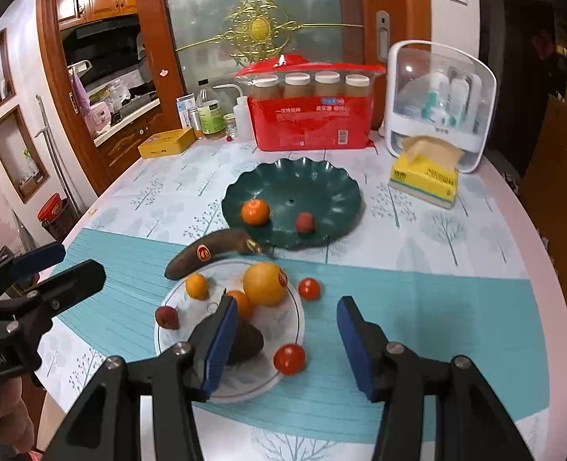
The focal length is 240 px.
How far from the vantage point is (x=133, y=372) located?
6.0cm

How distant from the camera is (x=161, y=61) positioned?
60.5 cm

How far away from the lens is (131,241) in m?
0.412

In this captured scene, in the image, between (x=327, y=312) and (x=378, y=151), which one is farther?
(x=378, y=151)

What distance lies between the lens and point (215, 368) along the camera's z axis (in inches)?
2.88

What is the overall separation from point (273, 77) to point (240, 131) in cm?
22.4

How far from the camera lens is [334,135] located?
0.537 metres

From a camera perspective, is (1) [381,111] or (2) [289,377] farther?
(1) [381,111]

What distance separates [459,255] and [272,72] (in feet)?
1.675

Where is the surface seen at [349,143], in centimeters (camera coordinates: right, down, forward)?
(16.2, -21.5, 55.1)

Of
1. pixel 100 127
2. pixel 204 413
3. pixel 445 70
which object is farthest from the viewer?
pixel 100 127

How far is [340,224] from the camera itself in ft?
1.170

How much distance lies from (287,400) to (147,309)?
0.772 feet

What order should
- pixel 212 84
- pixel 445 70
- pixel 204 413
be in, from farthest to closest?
1. pixel 212 84
2. pixel 445 70
3. pixel 204 413

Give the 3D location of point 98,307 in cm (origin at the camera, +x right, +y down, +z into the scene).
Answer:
(-31.6, 12.8, 30.7)

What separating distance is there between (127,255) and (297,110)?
0.461m

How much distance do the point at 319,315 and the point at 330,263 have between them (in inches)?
3.20

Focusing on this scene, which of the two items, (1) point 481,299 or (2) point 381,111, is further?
(2) point 381,111

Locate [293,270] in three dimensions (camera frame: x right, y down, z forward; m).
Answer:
(0.014, 0.055, 0.333)

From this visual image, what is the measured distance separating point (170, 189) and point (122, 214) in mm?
135

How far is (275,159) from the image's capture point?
559 millimetres

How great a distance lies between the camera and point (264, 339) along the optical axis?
0.265 m

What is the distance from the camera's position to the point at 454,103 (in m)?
0.405
